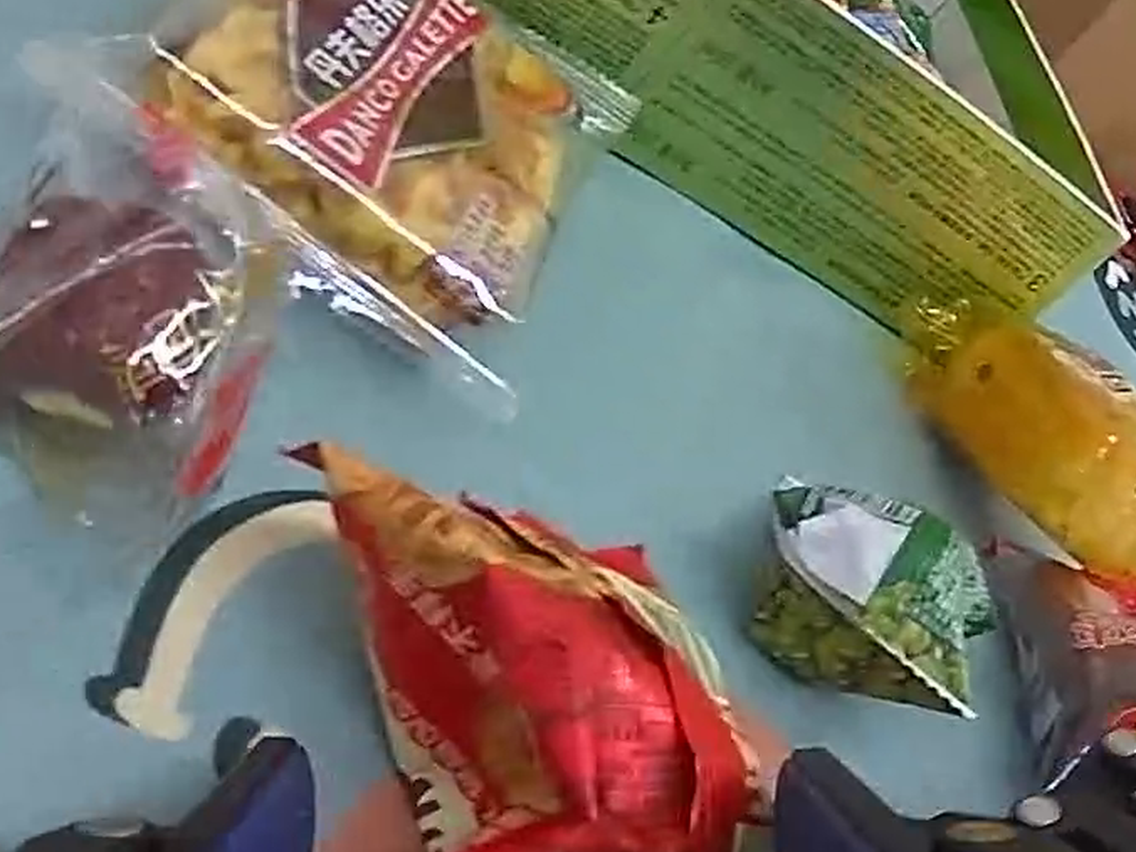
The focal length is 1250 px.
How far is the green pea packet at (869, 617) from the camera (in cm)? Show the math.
True size: about 3.8 cm
Edges: (853, 694), (896, 500)
Size in the image = sqrt((896 - 853)^2 + (694 - 500)^2) = 199 px
Depth = focal length * true size / size in the image = 1250 * 3.8 / 199 = 23.9 cm
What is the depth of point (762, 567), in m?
0.256
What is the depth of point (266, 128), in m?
0.206
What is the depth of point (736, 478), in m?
0.269
